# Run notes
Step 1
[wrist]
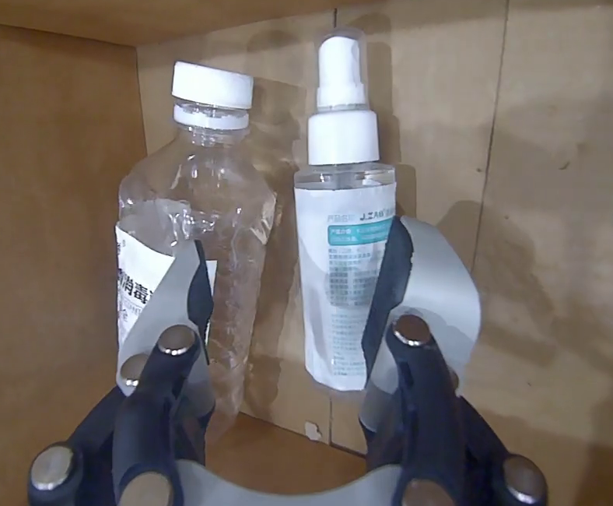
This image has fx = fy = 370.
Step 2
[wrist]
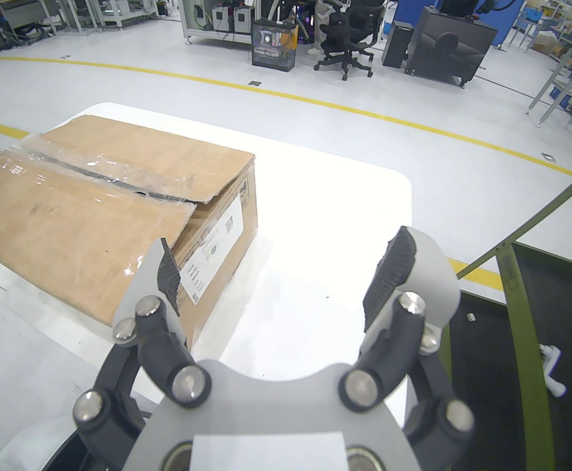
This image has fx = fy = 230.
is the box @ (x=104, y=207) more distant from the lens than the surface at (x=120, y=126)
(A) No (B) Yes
(A) No
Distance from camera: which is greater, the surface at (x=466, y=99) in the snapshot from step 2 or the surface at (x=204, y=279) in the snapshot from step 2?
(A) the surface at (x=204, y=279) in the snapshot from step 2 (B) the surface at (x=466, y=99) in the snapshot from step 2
(B) the surface at (x=466, y=99) in the snapshot from step 2
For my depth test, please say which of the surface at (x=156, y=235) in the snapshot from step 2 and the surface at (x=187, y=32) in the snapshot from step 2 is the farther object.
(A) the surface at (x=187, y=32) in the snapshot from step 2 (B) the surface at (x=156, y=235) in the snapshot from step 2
(A) the surface at (x=187, y=32) in the snapshot from step 2
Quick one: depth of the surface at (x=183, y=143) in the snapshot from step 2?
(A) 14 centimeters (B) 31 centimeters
(B) 31 centimeters
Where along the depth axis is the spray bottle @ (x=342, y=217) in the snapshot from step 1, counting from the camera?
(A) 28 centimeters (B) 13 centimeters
(B) 13 centimeters
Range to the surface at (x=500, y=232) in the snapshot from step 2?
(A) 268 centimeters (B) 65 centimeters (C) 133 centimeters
(C) 133 centimeters
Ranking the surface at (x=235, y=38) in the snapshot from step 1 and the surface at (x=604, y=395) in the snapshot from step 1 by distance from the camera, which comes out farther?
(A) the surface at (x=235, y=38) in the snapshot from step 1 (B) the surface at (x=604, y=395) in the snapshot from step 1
(A) the surface at (x=235, y=38) in the snapshot from step 1
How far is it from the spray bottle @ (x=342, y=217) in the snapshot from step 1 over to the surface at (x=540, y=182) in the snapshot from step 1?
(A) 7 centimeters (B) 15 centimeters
(A) 7 centimeters
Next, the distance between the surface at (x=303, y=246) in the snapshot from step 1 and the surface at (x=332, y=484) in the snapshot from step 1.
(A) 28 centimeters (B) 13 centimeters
(B) 13 centimeters
